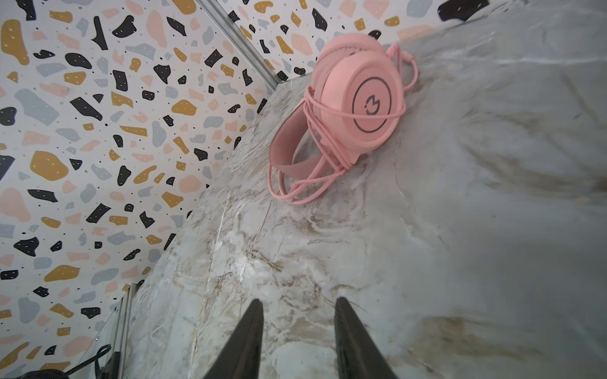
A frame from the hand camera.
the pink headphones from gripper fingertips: 0.183m
